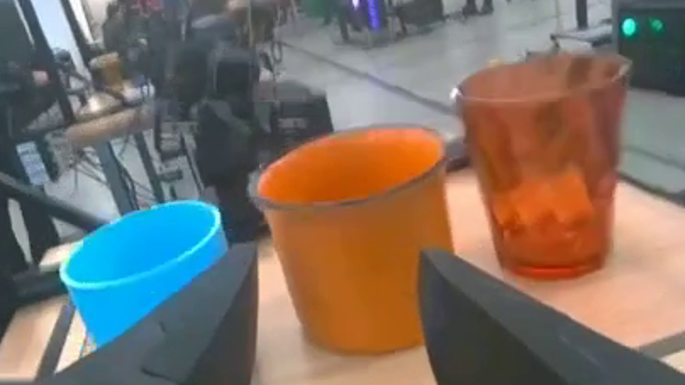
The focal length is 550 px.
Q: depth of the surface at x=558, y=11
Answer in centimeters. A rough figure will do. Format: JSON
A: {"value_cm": 534}
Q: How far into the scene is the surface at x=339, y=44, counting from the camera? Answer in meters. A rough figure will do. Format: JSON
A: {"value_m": 5.46}
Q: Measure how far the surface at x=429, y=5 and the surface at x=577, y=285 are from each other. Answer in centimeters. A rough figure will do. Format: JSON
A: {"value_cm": 540}
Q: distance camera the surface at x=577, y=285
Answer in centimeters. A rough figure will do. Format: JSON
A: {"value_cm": 33}
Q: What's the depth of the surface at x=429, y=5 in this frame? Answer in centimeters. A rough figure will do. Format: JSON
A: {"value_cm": 536}
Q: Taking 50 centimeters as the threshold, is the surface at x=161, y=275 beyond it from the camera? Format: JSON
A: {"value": false}
